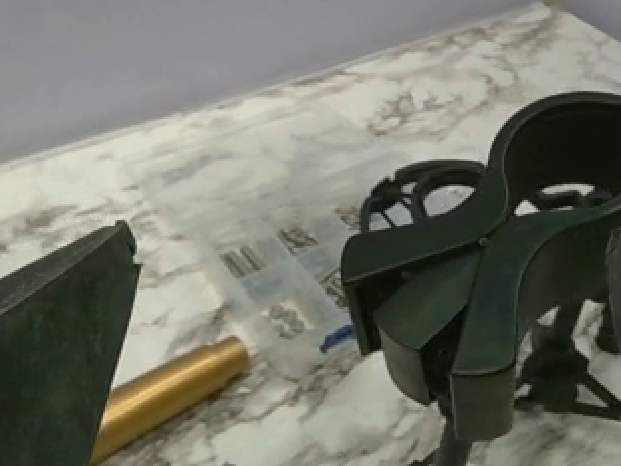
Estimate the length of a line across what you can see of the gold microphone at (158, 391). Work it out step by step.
True span ~ 3.2 cm
Endpoints: (147, 372), (174, 417)
Span in pixels = sqrt((174 - 147)**2 + (417 - 372)**2) = 52 px
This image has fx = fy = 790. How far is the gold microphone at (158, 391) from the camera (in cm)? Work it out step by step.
Distance from the camera = focal length * true span / span in pixels = 790 * 3.2 / 52 = 48.6 cm
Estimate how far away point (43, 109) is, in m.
0.678
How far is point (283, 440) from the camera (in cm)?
49.7
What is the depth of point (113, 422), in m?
0.462
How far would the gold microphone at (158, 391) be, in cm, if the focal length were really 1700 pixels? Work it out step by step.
Distance from the camera = focal length * true span / span in pixels = 1700 * 3.2 / 52 = 104.6 cm
